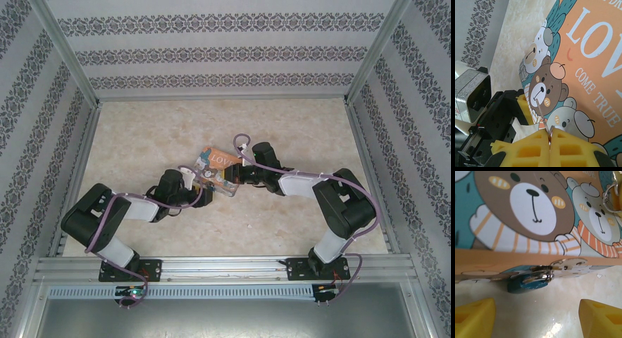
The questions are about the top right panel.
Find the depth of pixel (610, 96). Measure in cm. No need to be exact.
The range from the camera to pixel (610, 96) is 7cm.
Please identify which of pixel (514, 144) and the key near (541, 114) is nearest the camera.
Depth-wise, of pixel (514, 144) and the key near (541, 114), the nearer is pixel (514, 144).
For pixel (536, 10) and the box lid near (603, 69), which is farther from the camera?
Between pixel (536, 10) and the box lid near (603, 69), the object deeper in the scene is pixel (536, 10).
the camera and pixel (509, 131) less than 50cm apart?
Yes.
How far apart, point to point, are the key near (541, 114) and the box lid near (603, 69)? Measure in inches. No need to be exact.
As the crow flies, the key near (541, 114) to the box lid near (603, 69) is 3in.
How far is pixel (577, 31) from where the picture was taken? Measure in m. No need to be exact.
Pixel (577, 31) sits 0.10m from the camera.
